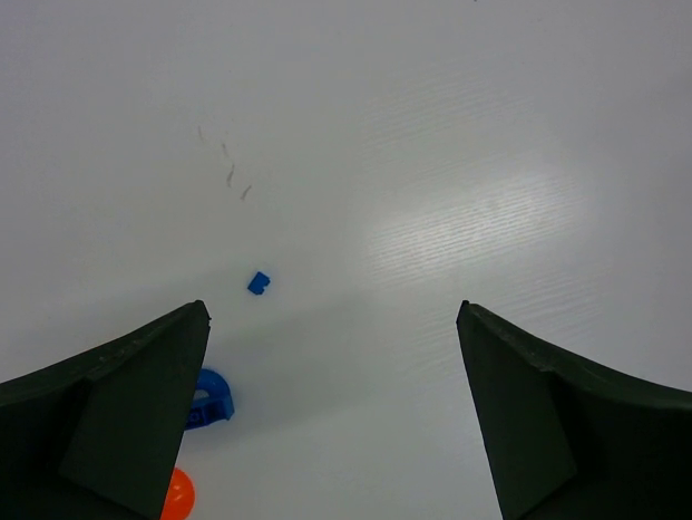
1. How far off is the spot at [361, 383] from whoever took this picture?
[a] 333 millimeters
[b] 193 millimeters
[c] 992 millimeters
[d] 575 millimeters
a
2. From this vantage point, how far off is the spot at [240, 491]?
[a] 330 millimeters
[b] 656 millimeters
a
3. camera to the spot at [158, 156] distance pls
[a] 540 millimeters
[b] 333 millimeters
b
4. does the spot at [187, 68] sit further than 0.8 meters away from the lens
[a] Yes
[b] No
b
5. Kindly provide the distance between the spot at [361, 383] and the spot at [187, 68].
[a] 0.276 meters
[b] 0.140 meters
a
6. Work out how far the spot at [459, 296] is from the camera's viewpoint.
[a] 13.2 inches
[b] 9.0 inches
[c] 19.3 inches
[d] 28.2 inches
a
